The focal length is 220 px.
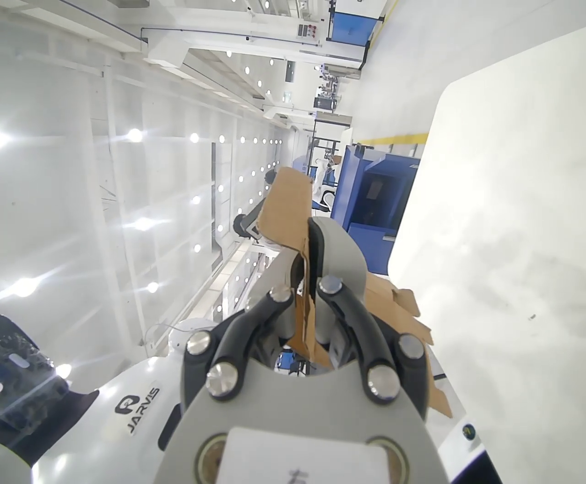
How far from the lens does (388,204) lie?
1200mm

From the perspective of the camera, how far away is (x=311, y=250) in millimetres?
113

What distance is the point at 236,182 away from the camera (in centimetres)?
712.2

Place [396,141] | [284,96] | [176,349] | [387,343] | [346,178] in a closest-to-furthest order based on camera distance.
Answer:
1. [387,343]
2. [176,349]
3. [346,178]
4. [396,141]
5. [284,96]

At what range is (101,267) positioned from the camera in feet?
11.365

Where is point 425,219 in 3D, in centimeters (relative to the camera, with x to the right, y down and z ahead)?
(34.6, -3.0, 58.8)

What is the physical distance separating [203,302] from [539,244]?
6.637 meters

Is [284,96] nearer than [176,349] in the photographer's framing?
No

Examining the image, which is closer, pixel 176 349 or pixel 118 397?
pixel 118 397

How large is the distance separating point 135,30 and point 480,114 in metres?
5.907

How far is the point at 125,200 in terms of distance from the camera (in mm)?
3816

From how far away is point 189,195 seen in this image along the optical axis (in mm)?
5375

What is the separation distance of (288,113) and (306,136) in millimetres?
975

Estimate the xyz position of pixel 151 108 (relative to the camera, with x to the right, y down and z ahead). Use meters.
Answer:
(-2.934, -2.443, 4.186)

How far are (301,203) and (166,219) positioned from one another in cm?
544.9

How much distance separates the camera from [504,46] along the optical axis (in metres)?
1.200

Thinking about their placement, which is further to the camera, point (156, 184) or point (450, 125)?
point (156, 184)

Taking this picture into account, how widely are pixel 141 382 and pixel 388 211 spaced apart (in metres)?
1.184

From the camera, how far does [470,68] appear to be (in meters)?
1.515

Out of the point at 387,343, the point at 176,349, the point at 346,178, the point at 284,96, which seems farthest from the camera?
the point at 284,96

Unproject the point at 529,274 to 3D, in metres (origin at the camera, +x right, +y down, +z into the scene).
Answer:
(0.331, 0.063, 0.296)

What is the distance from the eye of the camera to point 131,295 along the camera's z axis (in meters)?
4.007

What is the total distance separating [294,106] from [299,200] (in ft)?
26.473
